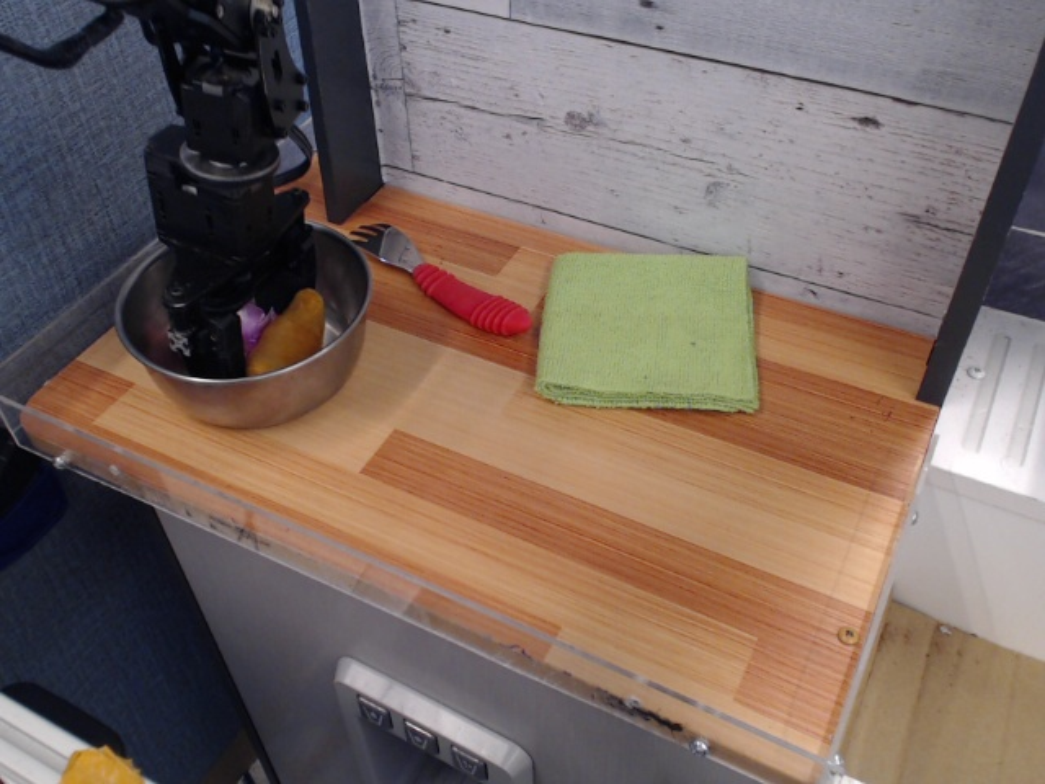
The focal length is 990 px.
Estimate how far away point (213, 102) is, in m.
0.39
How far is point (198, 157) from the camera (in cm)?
40.7
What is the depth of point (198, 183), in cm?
41.4
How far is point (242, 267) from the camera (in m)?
0.43
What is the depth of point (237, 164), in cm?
40.6
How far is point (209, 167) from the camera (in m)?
0.40
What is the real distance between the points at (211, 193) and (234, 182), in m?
0.02
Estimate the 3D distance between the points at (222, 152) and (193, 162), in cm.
1.3
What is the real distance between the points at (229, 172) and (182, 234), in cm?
5.0
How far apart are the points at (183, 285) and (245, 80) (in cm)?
8.9
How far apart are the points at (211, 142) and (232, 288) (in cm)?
7.1
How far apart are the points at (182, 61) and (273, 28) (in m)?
0.05
